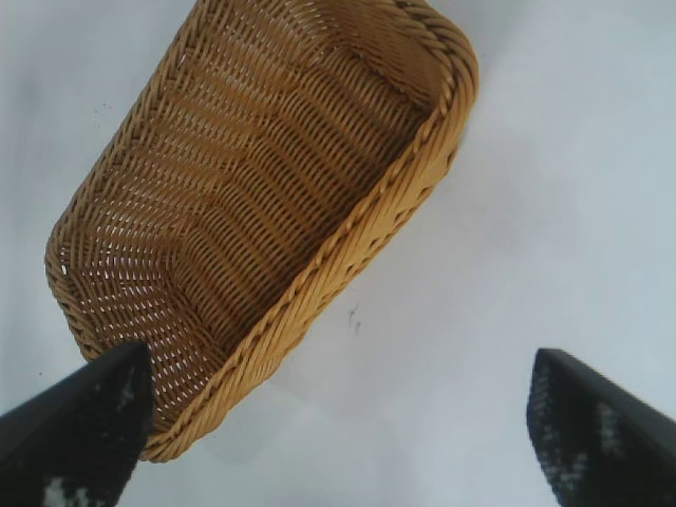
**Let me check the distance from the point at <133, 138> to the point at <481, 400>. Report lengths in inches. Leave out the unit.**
10.1

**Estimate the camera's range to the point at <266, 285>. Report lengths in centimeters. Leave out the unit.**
36.7

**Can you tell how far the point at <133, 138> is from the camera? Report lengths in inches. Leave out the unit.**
13.3

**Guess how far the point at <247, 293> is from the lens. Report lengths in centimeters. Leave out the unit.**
37.5

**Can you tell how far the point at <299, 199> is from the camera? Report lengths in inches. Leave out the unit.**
14.2

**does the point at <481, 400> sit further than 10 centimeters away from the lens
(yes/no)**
yes

